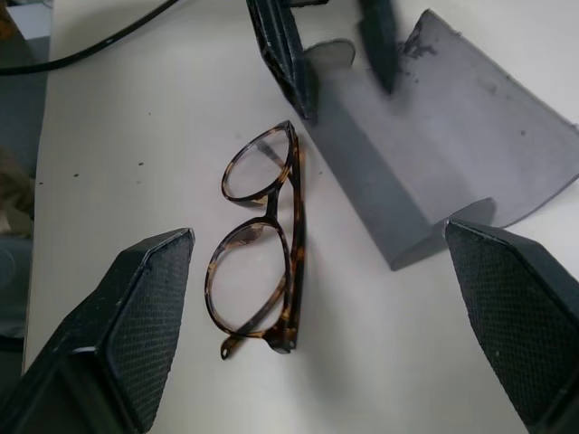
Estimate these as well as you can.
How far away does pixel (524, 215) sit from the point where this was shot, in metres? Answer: 0.188 m
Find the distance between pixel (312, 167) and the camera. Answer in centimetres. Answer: 21.2 cm
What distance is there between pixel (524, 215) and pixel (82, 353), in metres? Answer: 0.207 m
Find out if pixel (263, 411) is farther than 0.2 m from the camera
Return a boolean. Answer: false
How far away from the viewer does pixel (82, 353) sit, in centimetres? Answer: 5.4 cm
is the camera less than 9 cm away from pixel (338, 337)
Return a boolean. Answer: false
